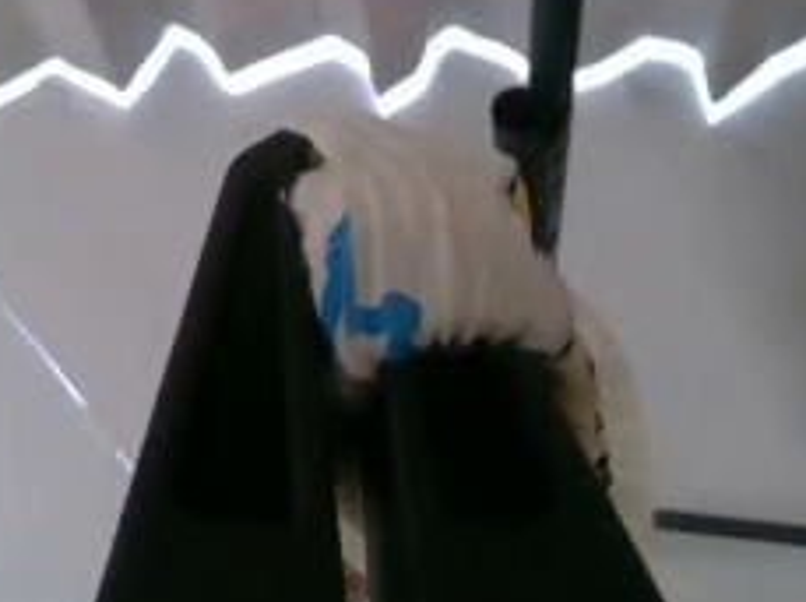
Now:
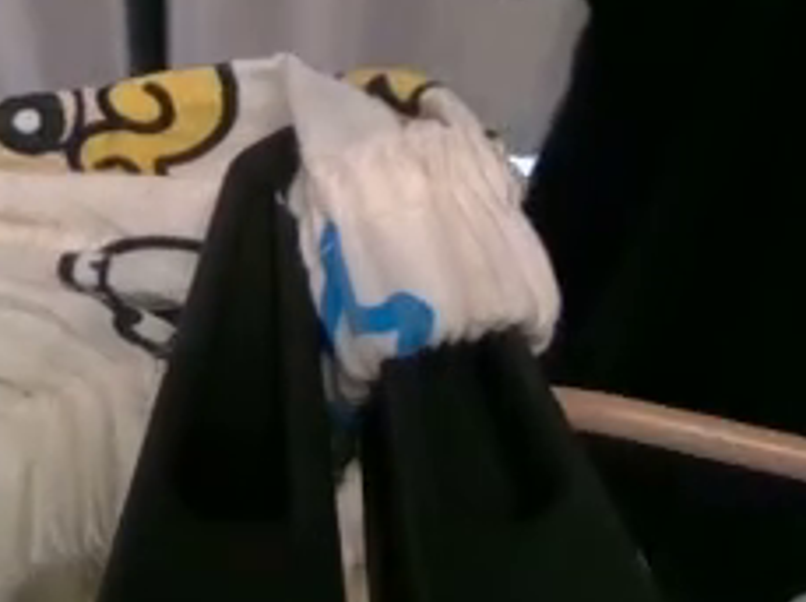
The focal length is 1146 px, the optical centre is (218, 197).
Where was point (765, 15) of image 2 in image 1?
out of view
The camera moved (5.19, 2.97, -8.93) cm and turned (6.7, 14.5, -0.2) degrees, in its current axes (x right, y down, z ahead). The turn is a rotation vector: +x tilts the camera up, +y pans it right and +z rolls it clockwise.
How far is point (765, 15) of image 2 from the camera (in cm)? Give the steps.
Same point in image 1: out of view, so can't triangulate
Depth ~ 55.0 cm
